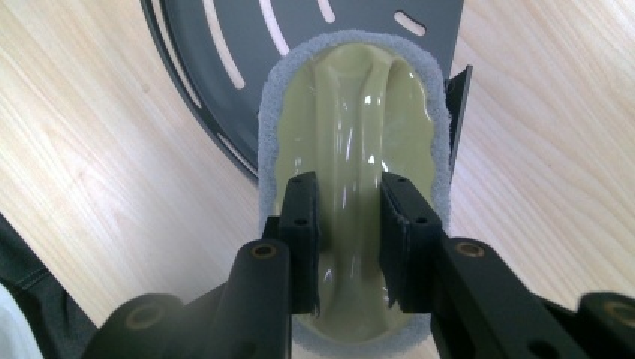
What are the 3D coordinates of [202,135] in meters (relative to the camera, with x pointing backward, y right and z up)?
(-0.242, -0.085, 0.033)

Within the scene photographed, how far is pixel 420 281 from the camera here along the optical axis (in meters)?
0.078

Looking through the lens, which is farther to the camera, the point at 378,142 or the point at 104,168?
the point at 104,168

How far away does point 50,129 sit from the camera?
9.66 inches

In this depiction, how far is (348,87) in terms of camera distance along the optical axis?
9.8 cm

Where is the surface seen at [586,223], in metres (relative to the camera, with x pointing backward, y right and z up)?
(-0.238, 0.199, -0.033)

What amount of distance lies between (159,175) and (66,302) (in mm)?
222

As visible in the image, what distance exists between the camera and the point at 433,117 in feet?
0.403

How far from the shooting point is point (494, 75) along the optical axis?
9.14 inches

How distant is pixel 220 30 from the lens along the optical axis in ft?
0.778

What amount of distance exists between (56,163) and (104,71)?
80mm

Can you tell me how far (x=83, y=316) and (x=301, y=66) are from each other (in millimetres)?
374

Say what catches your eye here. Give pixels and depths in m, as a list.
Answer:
- pale olive scrubber [352,150]: 0.096 m

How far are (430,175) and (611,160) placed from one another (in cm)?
20.4

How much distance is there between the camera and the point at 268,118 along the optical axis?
12.6 cm

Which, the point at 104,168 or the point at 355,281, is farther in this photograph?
the point at 104,168

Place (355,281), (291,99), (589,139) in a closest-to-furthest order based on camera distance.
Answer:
(355,281)
(291,99)
(589,139)

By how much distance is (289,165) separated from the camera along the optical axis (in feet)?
0.400
